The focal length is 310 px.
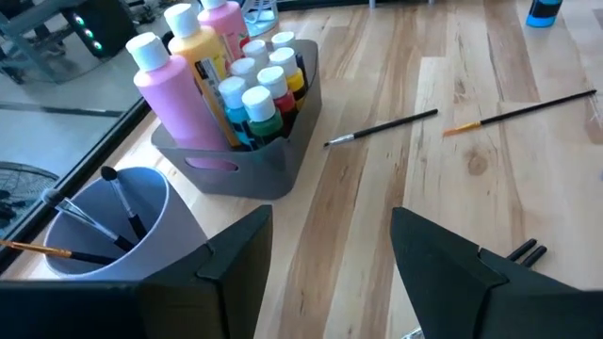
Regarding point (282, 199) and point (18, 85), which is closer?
point (282, 199)

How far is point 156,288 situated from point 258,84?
0.999 ft

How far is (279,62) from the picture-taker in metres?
0.311

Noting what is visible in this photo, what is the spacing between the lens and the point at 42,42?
9.109 feet

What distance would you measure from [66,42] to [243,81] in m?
3.880

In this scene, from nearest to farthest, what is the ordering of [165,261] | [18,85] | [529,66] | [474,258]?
[474,258] → [165,261] → [529,66] → [18,85]

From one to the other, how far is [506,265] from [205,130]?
11.21 inches

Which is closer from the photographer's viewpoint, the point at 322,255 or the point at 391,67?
the point at 322,255

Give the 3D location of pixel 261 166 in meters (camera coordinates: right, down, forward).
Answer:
(-0.038, -0.005, 0.280)

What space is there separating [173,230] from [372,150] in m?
0.232

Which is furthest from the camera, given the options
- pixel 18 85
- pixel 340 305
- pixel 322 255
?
pixel 18 85

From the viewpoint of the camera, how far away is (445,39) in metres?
0.462

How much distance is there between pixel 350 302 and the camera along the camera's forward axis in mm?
241

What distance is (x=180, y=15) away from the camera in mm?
278

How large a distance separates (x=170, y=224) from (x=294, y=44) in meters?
0.250

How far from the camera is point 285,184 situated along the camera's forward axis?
12.41 inches

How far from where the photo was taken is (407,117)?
14.45 inches

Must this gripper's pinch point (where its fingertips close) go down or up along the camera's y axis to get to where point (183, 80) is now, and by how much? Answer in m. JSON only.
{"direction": "up", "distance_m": 0.100}

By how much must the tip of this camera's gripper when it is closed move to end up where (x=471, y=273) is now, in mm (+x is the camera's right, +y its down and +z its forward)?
(24, 1, -49)

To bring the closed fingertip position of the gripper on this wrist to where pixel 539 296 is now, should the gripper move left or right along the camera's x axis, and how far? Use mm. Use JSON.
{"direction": "right", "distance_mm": 26}

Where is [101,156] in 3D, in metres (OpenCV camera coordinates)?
(-0.289, -0.022, 0.432)

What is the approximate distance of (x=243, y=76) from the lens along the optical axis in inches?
12.36

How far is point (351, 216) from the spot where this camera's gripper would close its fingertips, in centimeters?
18.8

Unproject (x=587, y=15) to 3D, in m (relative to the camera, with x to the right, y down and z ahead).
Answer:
(0.400, -0.221, 0.427)

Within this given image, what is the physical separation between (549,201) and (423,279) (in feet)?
0.846

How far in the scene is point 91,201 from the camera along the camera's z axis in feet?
0.654

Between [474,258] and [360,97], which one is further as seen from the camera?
[360,97]
